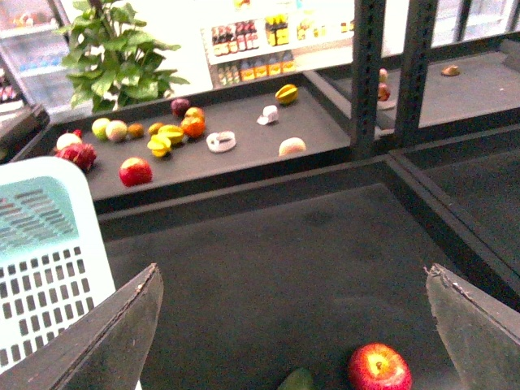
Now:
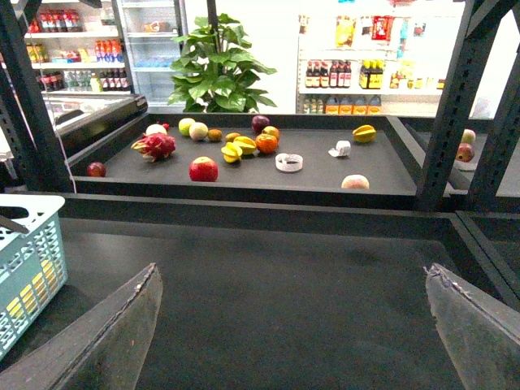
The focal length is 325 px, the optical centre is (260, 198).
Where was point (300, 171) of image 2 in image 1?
[234, 147]
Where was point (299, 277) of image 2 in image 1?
[265, 255]
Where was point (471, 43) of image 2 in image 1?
out of view
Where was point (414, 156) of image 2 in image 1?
[339, 107]
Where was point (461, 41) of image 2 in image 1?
out of view
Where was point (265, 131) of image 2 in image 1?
[188, 114]
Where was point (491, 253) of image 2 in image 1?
[427, 183]
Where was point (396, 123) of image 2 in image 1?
[314, 77]
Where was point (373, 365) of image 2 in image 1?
[354, 317]
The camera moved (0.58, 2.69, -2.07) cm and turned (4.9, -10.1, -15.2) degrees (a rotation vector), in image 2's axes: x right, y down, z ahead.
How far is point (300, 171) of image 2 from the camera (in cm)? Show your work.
Match in image 1: (234, 147)
Lens distortion: small
Corrected for the turn = (234, 147) rotated by (-4.9, 10.1, 15.2) degrees = (301, 177)
Disparity in y = 177 - 171 = 6 px, too small to triangulate
Estimated depth ≈ 118.0 cm
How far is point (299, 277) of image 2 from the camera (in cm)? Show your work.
Match in image 1: (265, 255)
Lens distortion: small
Corrected for the turn = (265, 255) rotated by (-4.9, 10.1, 15.2) degrees = (303, 292)
Disparity in y = 292 - 277 = 15 px
Pixels from centre = 292 - 198 = 94 px
Depth = (focal length · move down - pixels from centre · move ahead) / disparity = (325 · 2.69 - 94 · (-2.07)) / 15 = (874.25 - (-194.58)) / 15 = 1068.83 / 15 = 71.3 cm
